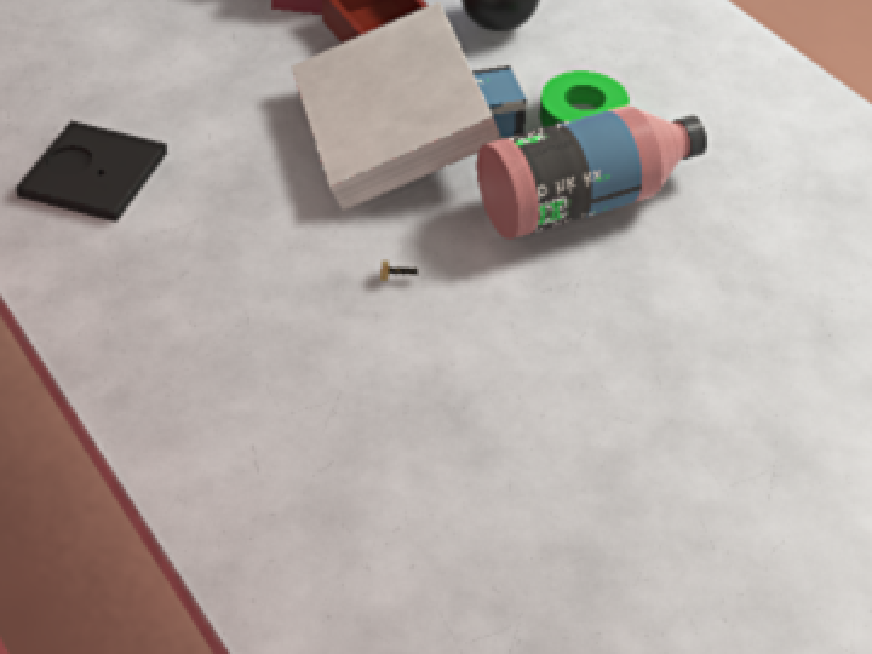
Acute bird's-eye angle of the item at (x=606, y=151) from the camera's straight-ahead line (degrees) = 65 deg
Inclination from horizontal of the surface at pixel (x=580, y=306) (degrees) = 0 deg
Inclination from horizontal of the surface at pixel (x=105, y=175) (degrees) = 1 deg
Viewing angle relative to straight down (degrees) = 43 deg
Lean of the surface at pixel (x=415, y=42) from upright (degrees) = 71 deg
